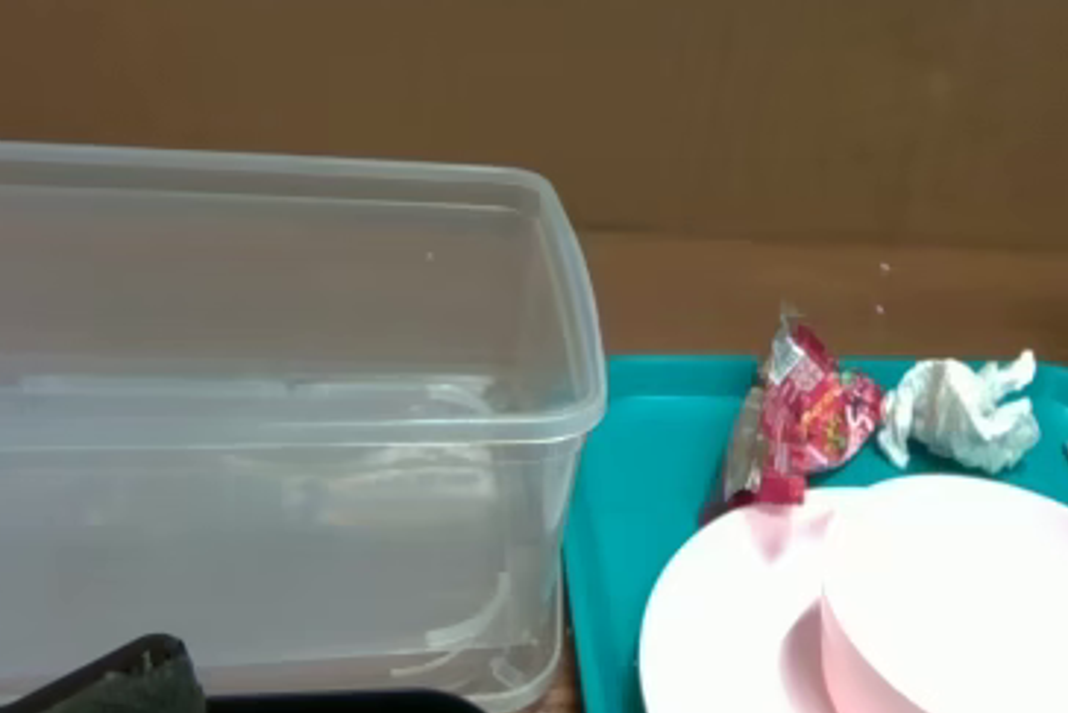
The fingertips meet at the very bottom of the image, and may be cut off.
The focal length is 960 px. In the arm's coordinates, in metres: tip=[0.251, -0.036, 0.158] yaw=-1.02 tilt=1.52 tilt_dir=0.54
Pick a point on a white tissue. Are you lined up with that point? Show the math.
White tissue: pixel (946, 409)
Going straight down, the gripper lands: below the image
Offset right in the image ≈ 0.143 m
Offset up in the image ≈ 0.281 m
Image right, in the arm's axes = (cos(yaw), sin(yaw)) = (cos(-1.02), sin(-1.02)) = (0.523, -0.852)
Image up, in the arm's axes = (-sin(yaw), cos(yaw)) = (0.852, 0.523)
Move = offset right × image right + offset up × image up = 0.143 × (0.523, -0.852) + 0.281 × (0.852, 0.523) = (0.314, 0.025) m
Target = tip + move = (0.251, -0.036) + (0.314, 0.025) = (0.565, -0.011) m
Length of the move = √(0.314² + 0.025²) = 0.315 m
Lined up (within 0.02 m)? 0.315 ≥ 0.02, so no
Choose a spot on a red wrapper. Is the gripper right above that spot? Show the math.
Red wrapper: pixel (811, 409)
Going straight down, the gripper lands: below the image
Offset right in the image ≈ 0.088 m
Offset up in the image ≈ 0.290 m
Image right, in the arm's axes = (cos(yaw), sin(yaw)) = (cos(-1.02), sin(-1.02)) = (0.523, -0.852)
Image up, in the arm's axes = (-sin(yaw), cos(yaw)) = (0.852, 0.523)
Move = offset right × image right + offset up × image up = 0.088 × (0.523, -0.852) + 0.290 × (0.852, 0.523) = (0.293, 0.077) m
Target = tip + move = (0.251, -0.036) + (0.293, 0.077) = (0.544, 0.041) m
Length of the move = √(0.293² + 0.077²) = 0.303 m
Lined up (within 0.02 m)? 0.303 ≥ 0.02, so no
